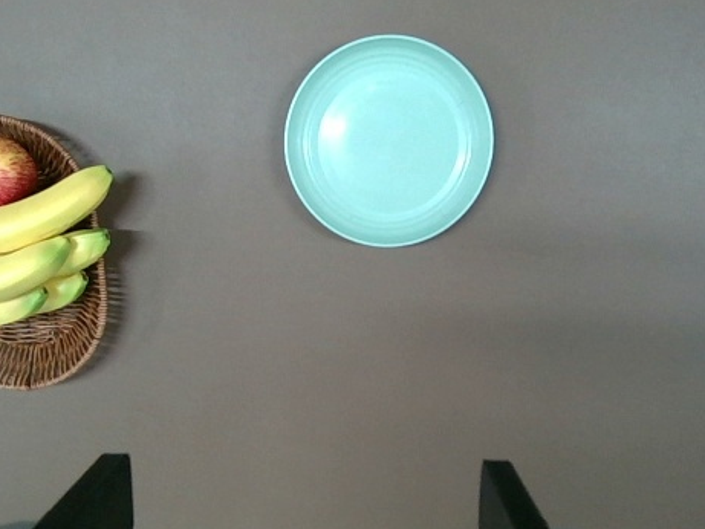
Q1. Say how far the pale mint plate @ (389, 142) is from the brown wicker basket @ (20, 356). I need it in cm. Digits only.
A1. 44.8

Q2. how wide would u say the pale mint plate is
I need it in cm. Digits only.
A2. 20.0

